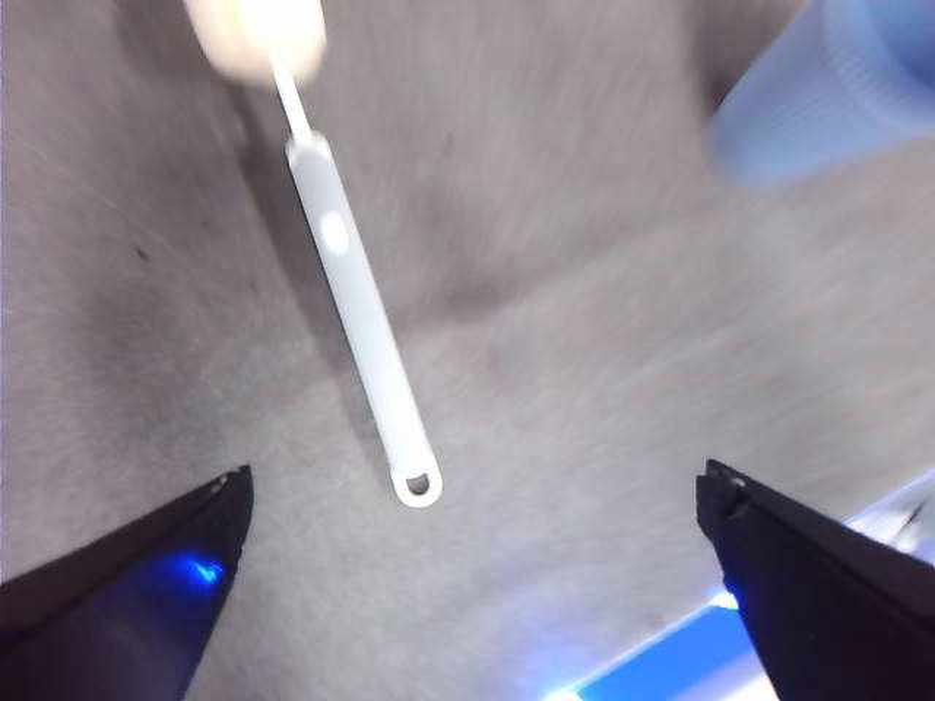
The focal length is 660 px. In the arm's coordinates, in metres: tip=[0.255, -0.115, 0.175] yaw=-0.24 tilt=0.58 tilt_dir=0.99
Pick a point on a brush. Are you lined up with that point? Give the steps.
Brush: at (360, 316)
Going straight down, the gripper lands at: (399, 482)
Error right in the image ≈ -0.019 m
Error up in the image ≈ 0.070 m
Image right, in the arm's axes = (cos(yaw), sin(yaw)) = (cos(-0.24), sin(-0.24)) = (0.971, -0.238)
Image up, in the arm's axes = (-sin(yaw), cos(yaw)) = (0.238, 0.971)
Move = error right * image right + error up * image up = -0.019 * (0.971, -0.238) + 0.070 * (0.238, 0.971) = (-0.002, 0.072) m
Target = tip + move = (0.255, -0.115) + (-0.002, 0.072) = (0.253, -0.043) m
Distance to move = sqrt((-0.002)^2 + 0.072^2) = 0.072 m
Lined up (within 0.02 m)? 0.072 >= 0.02, so no
